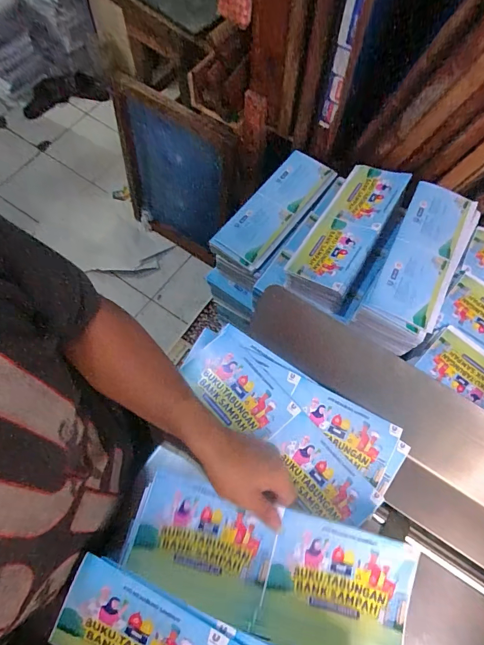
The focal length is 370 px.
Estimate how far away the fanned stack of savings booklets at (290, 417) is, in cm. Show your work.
Endpoints: (182, 363), (388, 489)
Actual span ~ 32.5 cm
Apparent span = sqrt((388 - 182)**2 + (489 - 363)**2) = 241 px
Depth = focal length * actual span / apparent span = 370 * 32.5 / 241 = 49.9 cm
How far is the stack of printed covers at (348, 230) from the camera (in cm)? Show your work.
Endpoints: (382, 170), (307, 300)
Actual span ~ 29.0 cm
Apparent span = sqrt((382 - 307)**2 + (300 - 170)**2) = 150 px
Depth = focal length * actual span / apparent span = 370 * 29.0 / 150 = 71.5 cm
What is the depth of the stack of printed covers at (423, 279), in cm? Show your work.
Endpoints: (459, 194), (385, 347)
Actual span ~ 30.4 cm
Apparent span = sqrt((459 - 385)**2 + (347 - 194)**2) = 170 px
Depth = focal length * actual span / apparent span = 370 * 30.4 / 170 = 66.2 cm
